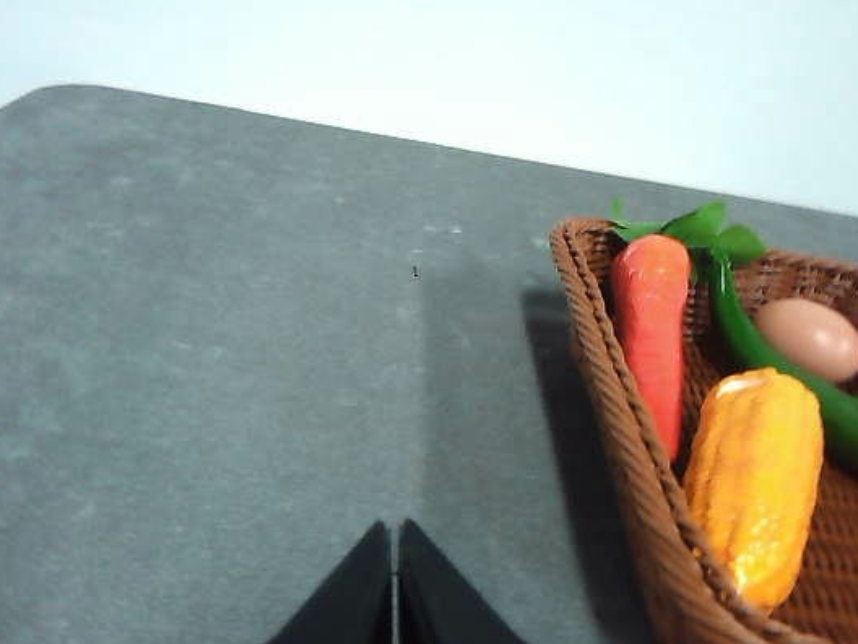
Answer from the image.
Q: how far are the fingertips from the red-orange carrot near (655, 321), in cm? 26.9 cm from the fingertips.
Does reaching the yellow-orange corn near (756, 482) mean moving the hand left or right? Right, I think.
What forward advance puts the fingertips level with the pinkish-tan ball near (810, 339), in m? That'd be 0.264 m.
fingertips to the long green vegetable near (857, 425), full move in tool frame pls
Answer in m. It's 0.208 m to the right, 0.073 m down and 0.201 m forward in the gripper's frame.
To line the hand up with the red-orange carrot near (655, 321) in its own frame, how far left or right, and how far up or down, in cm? In gripper coordinates, pointing the fingers straight at the red-orange carrot near (655, 321) calls for a shift of 12.4 cm to the right and 3.5 cm down.
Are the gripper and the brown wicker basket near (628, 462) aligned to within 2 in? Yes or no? No.
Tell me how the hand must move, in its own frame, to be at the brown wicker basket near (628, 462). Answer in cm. Using the gripper's own axes, the move from the fingertips to the brown wicker basket near (628, 462) is 7.7 cm to the right, 4.7 cm down and 11.5 cm forward.
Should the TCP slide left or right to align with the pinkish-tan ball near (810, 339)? Right, judging by the image.
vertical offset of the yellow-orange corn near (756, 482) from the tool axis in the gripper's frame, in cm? In the end effector's frame, the vertical correction needed to align with the yellow-orange corn near (756, 482) is 5.7 cm down.
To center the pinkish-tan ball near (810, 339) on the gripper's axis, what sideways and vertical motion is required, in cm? The in-plane displacement from the gripper axis to the pinkish-tan ball near (810, 339) amounts to 21.6 cm to the right and 5.3 cm down.
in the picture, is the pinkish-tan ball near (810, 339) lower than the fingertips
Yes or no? No.
